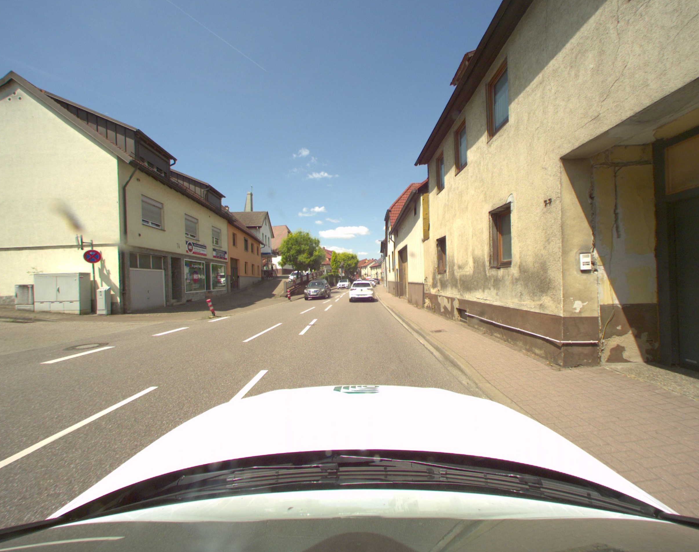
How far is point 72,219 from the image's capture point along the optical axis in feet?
41.5

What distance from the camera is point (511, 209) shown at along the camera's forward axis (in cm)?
530

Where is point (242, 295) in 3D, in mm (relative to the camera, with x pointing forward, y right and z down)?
(25260, -9578, 1775)

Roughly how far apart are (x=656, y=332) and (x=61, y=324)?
16.7 meters

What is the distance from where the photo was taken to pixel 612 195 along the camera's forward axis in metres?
4.09

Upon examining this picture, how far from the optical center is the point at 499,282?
5749 millimetres

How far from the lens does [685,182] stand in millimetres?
3614

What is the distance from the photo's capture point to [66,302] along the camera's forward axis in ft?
39.7

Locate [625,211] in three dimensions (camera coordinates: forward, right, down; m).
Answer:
(4.08, 4.06, -0.93)

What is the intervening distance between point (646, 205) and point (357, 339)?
582 cm

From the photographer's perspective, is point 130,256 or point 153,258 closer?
point 130,256

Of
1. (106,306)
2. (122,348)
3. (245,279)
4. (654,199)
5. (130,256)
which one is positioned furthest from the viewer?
(245,279)

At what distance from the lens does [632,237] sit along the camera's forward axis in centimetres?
410

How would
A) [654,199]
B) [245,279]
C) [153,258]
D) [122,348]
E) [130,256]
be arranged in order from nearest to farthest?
[654,199]
[122,348]
[130,256]
[153,258]
[245,279]

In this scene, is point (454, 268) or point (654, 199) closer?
point (654, 199)

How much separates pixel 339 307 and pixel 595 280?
12588 millimetres

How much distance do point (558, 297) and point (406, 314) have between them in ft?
22.5

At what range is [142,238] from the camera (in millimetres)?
14163

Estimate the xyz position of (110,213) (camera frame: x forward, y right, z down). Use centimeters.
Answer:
(1264, -1063, -273)

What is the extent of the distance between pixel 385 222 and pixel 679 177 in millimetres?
24870

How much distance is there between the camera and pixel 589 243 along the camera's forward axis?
13.4 feet

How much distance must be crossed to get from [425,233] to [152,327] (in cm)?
1147

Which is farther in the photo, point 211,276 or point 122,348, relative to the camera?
point 211,276
